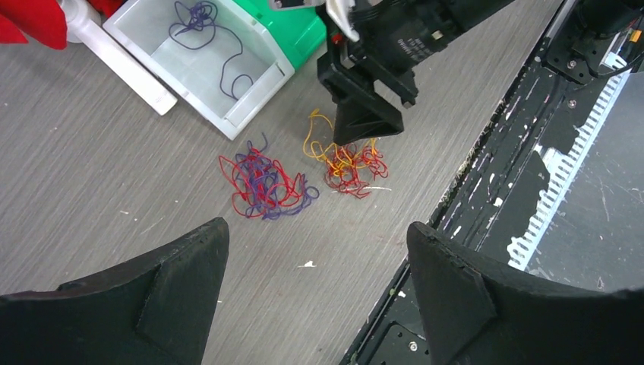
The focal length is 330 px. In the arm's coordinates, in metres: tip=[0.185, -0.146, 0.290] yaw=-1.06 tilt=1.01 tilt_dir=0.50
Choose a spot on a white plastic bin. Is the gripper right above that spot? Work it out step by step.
White plastic bin: pixel (186, 68)
Where the gripper would land: (314, 228)
Offset right in the picture ≈ -0.172 m
Offset up in the picture ≈ 0.212 m
Picture right, in the arm's axes = (cos(yaw), sin(yaw)) = (cos(-1.06), sin(-1.06)) = (0.489, -0.872)
Picture up, in the arm's axes = (-sin(yaw), cos(yaw)) = (0.872, 0.489)
Move = offset right * picture right + offset up * picture up = -0.172 * (0.489, -0.872) + 0.212 * (0.872, 0.489) = (0.101, 0.254) m
Target = tip + move = (0.185, -0.146) + (0.101, 0.254) = (0.286, 0.108) m
Length of the move = sqrt(0.101^2 + 0.254^2) = 0.273 m
Lined up (within 0.02 m)? 0.273 >= 0.02, so no
